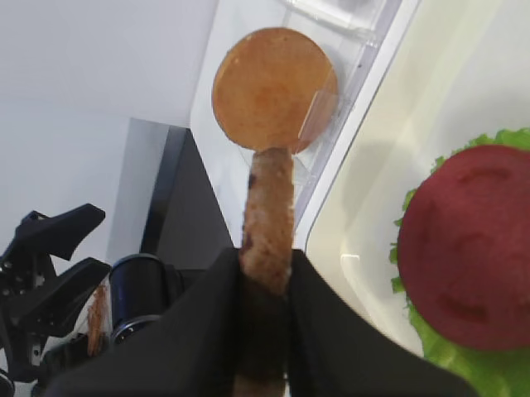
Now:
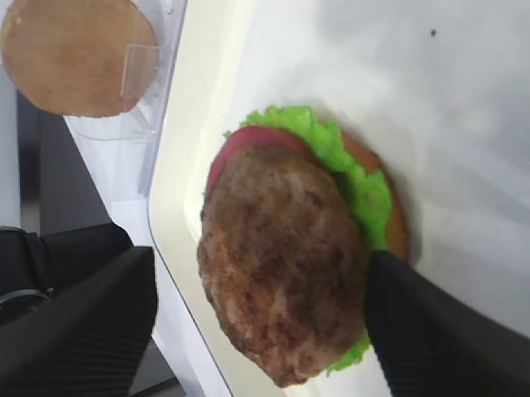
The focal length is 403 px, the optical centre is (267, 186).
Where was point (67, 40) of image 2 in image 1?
[268, 83]
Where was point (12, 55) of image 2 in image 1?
[222, 90]
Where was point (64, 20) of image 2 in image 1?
[270, 65]
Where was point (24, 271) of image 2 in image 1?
[160, 299]
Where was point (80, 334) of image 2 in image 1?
on the gripper
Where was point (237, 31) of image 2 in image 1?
[442, 75]
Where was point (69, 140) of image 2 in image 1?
[204, 192]
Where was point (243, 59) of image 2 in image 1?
[448, 99]
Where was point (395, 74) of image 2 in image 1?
out of view
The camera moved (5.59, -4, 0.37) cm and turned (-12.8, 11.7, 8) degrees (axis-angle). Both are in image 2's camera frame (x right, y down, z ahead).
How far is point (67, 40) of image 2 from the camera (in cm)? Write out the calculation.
Match in image 1: (268, 83)
Lens distortion: small
Without the rotation = (268, 83) rotated by (12.8, -11.7, -8) degrees = (158, -18)
Shift in x = 158 − 67 = 91 px
Pixels from centre = 158 − 267 = -109 px
Depth = (focal length × move right − pixels from centre × move ahead) ÷ shift = (403 × 5.59 − (-109) × 0.37) ÷ 91 = (2252.77 − (-40.33)) ÷ 91 = 2293.1 ÷ 91 = 25.2 cm
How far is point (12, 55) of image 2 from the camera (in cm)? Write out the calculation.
Match in image 1: (222, 90)
Lens distortion: small
Without the rotation = (222, 90) rotated by (12.8, -11.7, -8) degrees = (106, -5)
Shift in x = 106 − 12 = 94 px
Pixels from centre = 106 − 267 = -161 px
Depth = (focal length × move right − pixels from centre × move ahead) ÷ shift = (403 × 5.59 − (-161) × 0.37) ÷ 94 = (2252.77 − (-59.57)) ÷ 94 = 2312.34 ÷ 94 = 24.6 cm
